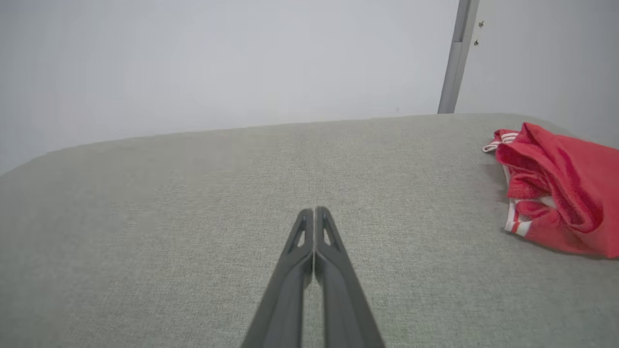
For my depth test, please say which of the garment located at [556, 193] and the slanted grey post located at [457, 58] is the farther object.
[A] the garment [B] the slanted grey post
[B] the slanted grey post
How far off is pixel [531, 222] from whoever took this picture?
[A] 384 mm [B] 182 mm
[B] 182 mm
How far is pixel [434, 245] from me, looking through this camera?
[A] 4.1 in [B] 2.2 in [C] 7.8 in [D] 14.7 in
[C] 7.8 in
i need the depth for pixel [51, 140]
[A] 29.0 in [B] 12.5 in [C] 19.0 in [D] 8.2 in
[A] 29.0 in
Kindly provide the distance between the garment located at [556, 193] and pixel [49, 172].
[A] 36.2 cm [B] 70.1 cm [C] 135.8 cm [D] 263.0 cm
[B] 70.1 cm
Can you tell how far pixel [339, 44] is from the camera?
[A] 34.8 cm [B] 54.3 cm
[B] 54.3 cm
